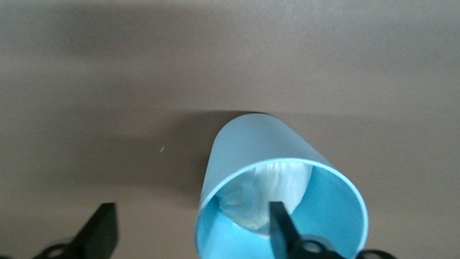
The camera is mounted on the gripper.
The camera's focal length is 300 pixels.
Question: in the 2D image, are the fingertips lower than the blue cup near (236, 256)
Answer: No.

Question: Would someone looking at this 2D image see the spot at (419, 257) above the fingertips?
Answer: No.

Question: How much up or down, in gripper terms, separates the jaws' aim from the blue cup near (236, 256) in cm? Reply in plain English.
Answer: Move 2.3 cm down.

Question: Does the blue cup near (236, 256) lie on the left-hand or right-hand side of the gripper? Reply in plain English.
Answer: Right, as far as I can tell.

